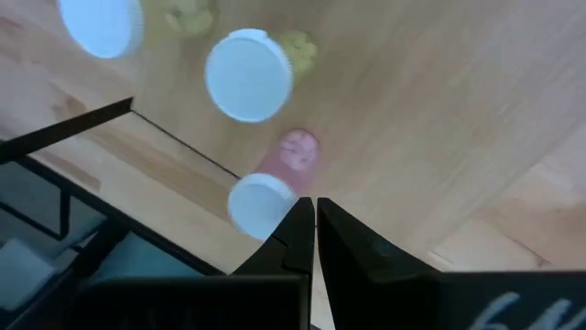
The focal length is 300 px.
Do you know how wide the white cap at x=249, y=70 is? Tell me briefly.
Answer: Best guess: 2.6 centimetres.
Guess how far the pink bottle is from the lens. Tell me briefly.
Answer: 10.5 centimetres from the camera.
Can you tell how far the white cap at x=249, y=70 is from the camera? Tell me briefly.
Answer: About 8.8 centimetres.
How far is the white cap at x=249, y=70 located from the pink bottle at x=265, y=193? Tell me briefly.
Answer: ~4.2 centimetres
